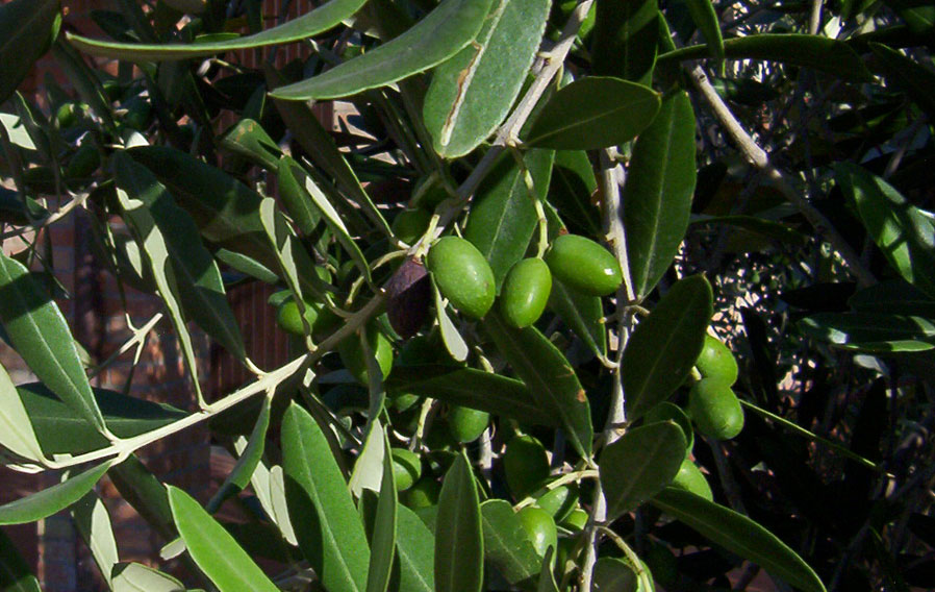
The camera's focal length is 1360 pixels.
larger by longest dimension, the olive cluster at column 522, row 276 vs the green olive at column 462, row 275: the olive cluster
required jaw opening for the green olive at column 462, row 275: 12 mm
the olive cluster at column 522, row 276 range from camera: 304 mm
